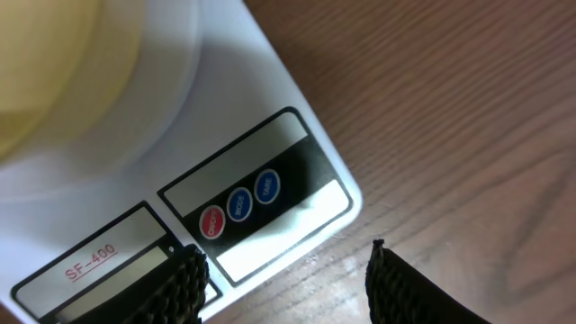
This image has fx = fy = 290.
For the fingers to line up with the white scale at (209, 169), the hand should shift 0.033 m left.
The vertical component of the white scale's offset from the gripper axis, in the wrist image, is 0.016 m up.
Along the tool axis, the white scale sits beyond the tool tip by 0.038 m.
